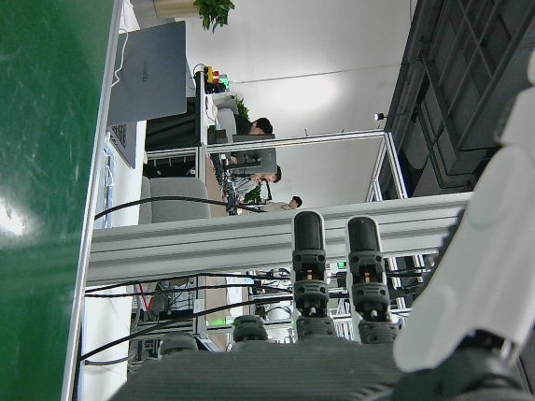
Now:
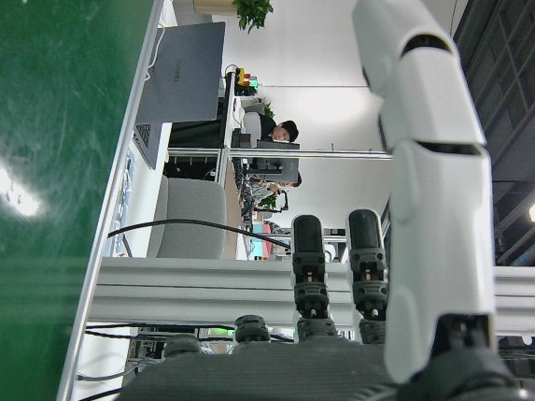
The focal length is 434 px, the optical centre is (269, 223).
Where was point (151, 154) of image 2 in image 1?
[129, 154]
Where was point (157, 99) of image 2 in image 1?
[129, 100]
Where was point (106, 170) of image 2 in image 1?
[91, 143]
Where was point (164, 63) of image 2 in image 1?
[132, 65]
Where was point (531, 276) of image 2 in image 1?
[460, 200]
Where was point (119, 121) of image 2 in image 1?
[97, 104]
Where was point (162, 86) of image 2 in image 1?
[132, 87]
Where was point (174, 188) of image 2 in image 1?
[156, 187]
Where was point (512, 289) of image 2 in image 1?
[444, 212]
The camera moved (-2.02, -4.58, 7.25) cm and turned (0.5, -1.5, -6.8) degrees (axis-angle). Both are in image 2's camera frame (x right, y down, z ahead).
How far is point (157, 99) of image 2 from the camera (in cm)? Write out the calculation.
Match in image 1: (129, 100)
Lens distortion: small
Without the rotation = (129, 100) rotated by (-0.5, 1.5, 6.8) degrees = (157, 90)
Shift in y = 90 - 99 = -9 px, too small to triangulate
Depth ≈ 106.3 cm
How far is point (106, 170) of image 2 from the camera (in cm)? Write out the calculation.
Match in image 1: (91, 143)
Lens distortion: small
Without the rotation = (91, 143) rotated by (-0.5, 1.5, 6.8) degrees = (115, 128)
Shift in y = 128 - 170 = -42 px
Pixels from centre = 128 - 223 = -95 px
Depth = (focal length × move down - pixels from centre × move ahead) / shift = (434 × (-4.58) - (-95) × 7.25) / (-42) = (-1987.72 - (-688.75)) / (-42) = -1298.97 / (-42) = 30.9 cm
